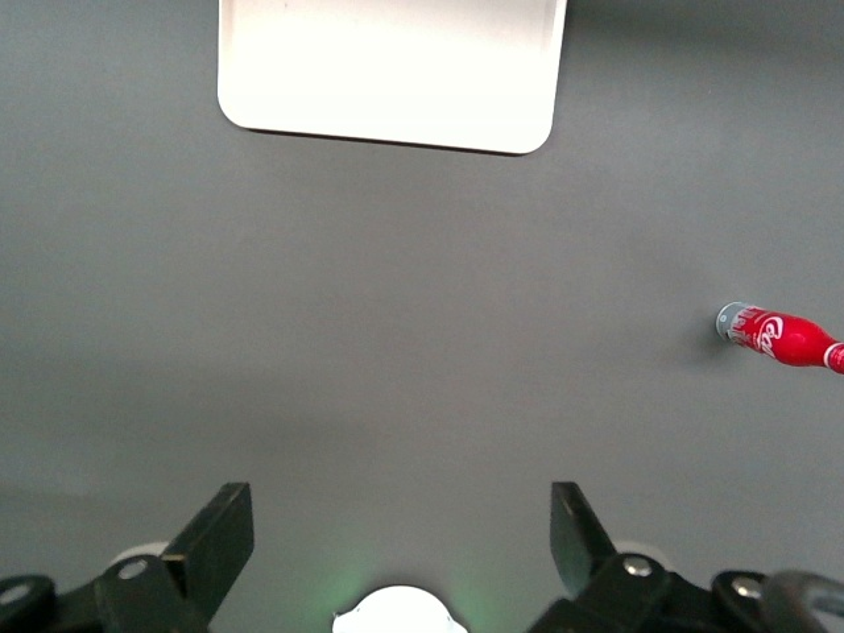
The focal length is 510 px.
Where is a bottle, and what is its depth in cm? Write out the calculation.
Position in the image: (781, 336)
Endpoints: (776, 361), (787, 314)
Apparent size = sqrt((787 - 776)^2 + (361 - 314)^2) = 48 px
Real size ≈ 5.0 cm
Distance from the camera = focal length * real size / apparent size = 510 * 5.0 / 48 = 53.1 cm
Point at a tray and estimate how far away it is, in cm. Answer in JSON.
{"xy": [393, 73], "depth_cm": 56.3}
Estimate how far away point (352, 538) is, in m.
0.665
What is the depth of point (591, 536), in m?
0.107
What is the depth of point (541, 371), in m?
0.633
